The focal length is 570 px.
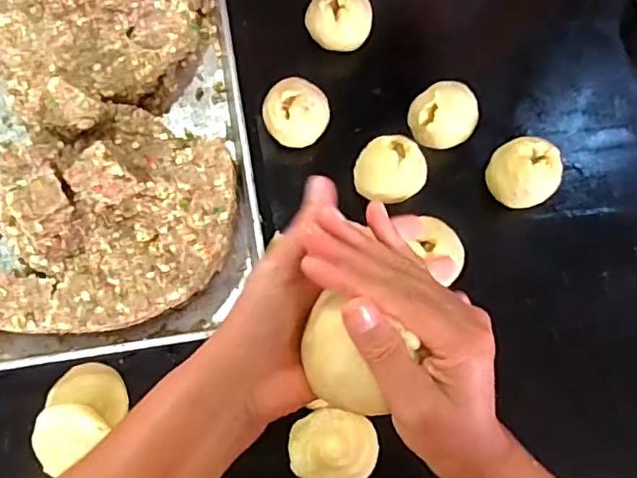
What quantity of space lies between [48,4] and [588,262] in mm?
704

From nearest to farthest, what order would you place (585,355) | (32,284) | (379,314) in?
(379,314) < (32,284) < (585,355)

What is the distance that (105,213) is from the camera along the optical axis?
23.56 inches

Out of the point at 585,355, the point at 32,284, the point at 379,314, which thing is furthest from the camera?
the point at 585,355

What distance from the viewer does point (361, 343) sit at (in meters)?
0.280

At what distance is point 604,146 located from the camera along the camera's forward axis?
734 mm

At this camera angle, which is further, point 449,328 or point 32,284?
point 32,284

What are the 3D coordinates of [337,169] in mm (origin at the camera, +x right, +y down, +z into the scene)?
(19, -83, 707)

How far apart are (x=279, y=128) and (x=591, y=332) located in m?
0.419

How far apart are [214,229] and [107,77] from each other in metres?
0.229

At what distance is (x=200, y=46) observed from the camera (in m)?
0.727

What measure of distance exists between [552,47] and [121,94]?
21.95 inches

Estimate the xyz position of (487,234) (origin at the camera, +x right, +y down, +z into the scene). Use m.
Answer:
(0.188, -0.003, 0.684)

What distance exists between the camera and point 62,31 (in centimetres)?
66.1

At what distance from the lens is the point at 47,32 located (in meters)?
0.659

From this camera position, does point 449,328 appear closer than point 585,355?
Yes

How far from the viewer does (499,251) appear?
0.683m

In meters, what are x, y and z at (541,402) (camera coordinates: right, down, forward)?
(0.237, 0.178, 0.647)

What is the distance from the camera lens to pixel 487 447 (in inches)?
11.89

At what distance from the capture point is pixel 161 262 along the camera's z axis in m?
0.587

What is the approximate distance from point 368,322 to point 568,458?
465mm

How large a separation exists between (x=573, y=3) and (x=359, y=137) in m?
0.341
